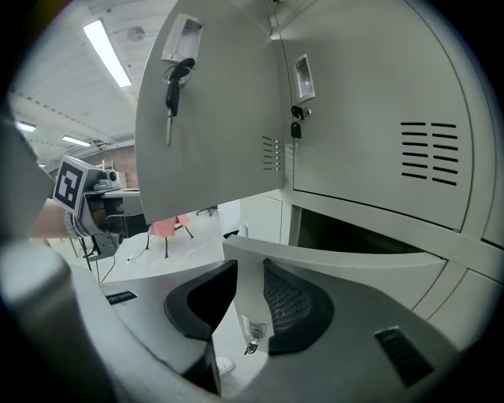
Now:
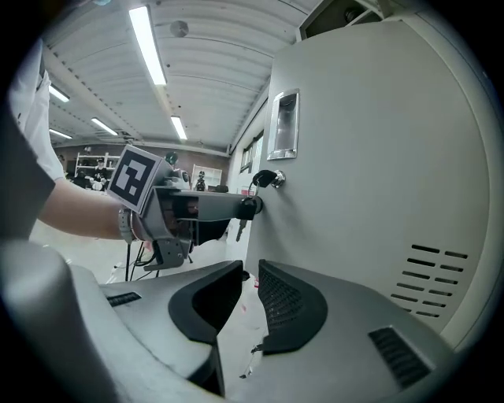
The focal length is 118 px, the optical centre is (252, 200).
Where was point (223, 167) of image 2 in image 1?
hidden
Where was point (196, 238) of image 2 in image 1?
moved
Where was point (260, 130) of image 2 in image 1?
hidden
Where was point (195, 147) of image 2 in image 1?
hidden
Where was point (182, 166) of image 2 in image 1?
hidden
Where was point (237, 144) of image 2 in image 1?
hidden
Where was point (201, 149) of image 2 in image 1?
hidden
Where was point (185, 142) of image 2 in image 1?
hidden
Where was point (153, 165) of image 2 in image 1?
moved
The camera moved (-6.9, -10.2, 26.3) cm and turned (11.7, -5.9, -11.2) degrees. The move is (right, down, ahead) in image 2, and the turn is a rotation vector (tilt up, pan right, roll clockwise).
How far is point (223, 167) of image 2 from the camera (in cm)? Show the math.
Same point in image 1: hidden, so can't triangulate
Depth by eye ≈ 426.9 cm
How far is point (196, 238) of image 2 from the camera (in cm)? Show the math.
Same point in image 1: it moved, so can't triangulate
Depth by eye ≈ 16.1 cm
